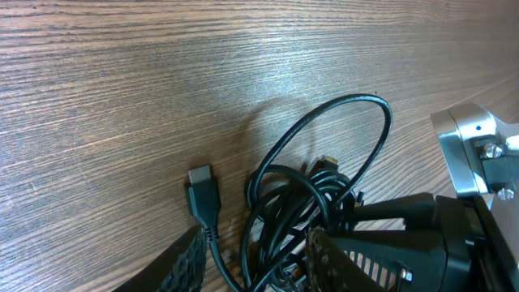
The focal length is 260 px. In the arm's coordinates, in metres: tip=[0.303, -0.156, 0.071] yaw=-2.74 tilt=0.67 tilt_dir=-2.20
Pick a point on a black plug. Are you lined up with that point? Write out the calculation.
Black plug: pixel (203, 193)
Where the gripper would land if lowered straight down: (181, 183)
Gap right in the picture ≈ 0.012 m
Gap up in the picture ≈ -0.006 m
Picture right, in the arm's axes = (cos(yaw), sin(yaw)) = (cos(-2.74), sin(-2.74)) = (-0.920, -0.391)
Picture up, in the arm's axes = (-sin(yaw), cos(yaw)) = (0.391, -0.920)
Move = gap right · picture right + gap up · picture up = 0.012 · (-0.920, -0.391) + (-0.006) · (0.391, -0.920) = (-0.013, 0.001) m
Goal = tip + move = (0.303, -0.156) + (-0.013, 0.001) = (0.290, -0.155) m
Length of the move = √((-0.013)² + 0.001²) = 0.013 m
Lined up (within 0.02 m)? 0.013 < 0.02, so yes
